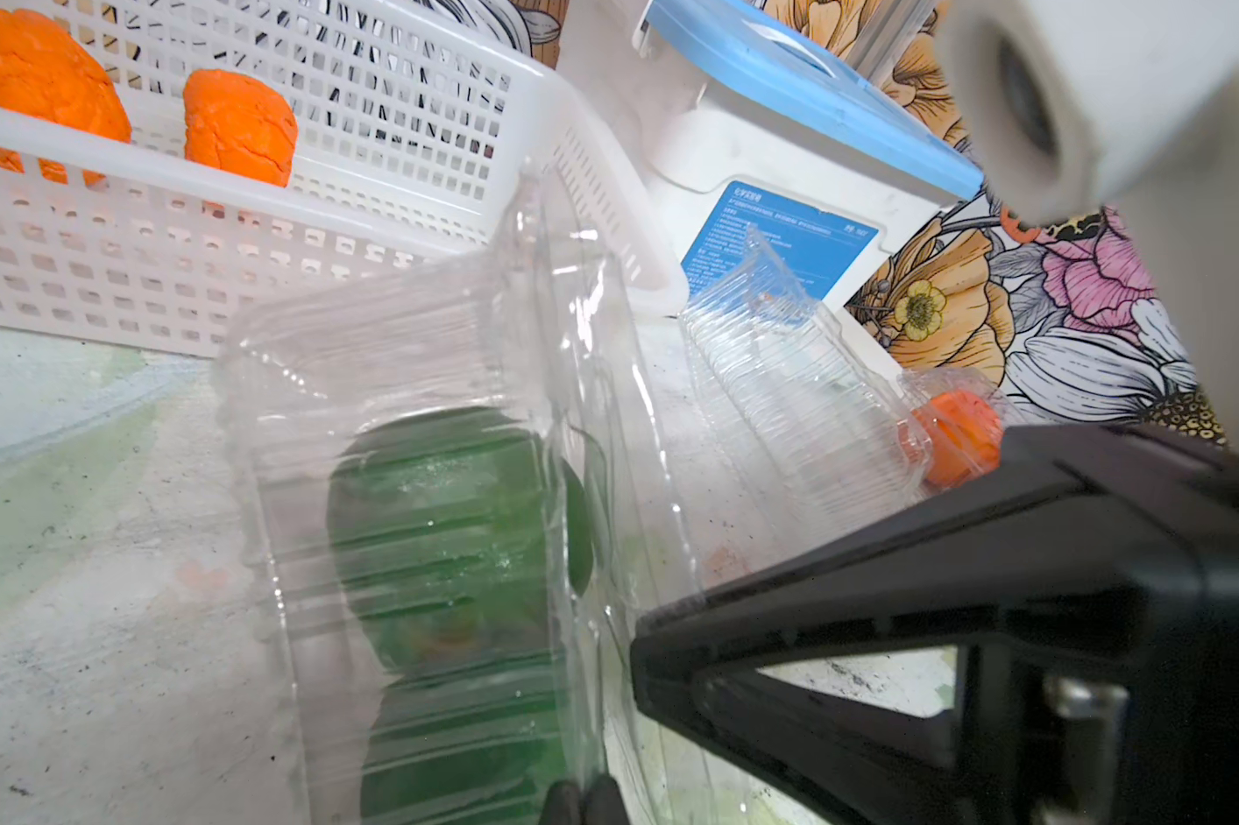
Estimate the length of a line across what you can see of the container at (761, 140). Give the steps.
Real size ~ 31.8 cm
Opposite edges: (566, 22), (879, 265)
Apparent size = sqrt((879 - 566)**2 + (265 - 22)**2) = 396 px
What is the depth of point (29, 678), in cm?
17.3
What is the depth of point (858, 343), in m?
0.658
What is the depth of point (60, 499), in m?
0.206
